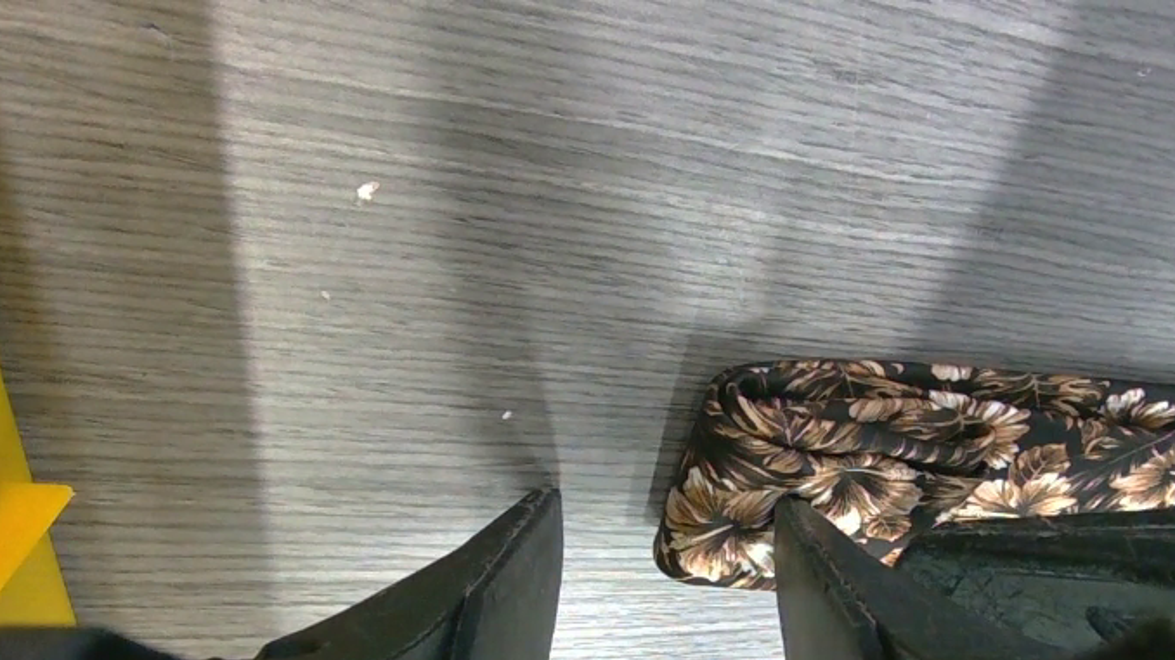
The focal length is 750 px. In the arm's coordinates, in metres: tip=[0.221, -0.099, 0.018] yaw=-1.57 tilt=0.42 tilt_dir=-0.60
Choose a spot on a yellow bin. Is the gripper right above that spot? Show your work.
Yellow bin: pixel (0, 510)
Going straight down, the gripper lands at: (665, 510)
Gap right in the picture ≈ -0.101 m
Gap up in the picture ≈ 0.026 m
Picture right, in the arm's axes = (cos(yaw), sin(yaw)) = (cos(-1.57), sin(-1.57)) = (0.001, -1.000)
Picture up, in the arm's axes = (-sin(yaw), cos(yaw)) = (1.000, 0.001)
Move = gap right · picture right + gap up · picture up = -0.101 · (0.001, -1.000) + 0.026 · (1.000, 0.001) = (0.026, 0.101) m
Goal = tip + move = (0.221, -0.099) + (0.026, 0.101) = (0.247, 0.002) m
Distance to move = √(0.026² + 0.101²) = 0.104 m
Lined up (within 0.02 m)? 0.104 ≥ 0.02, so no
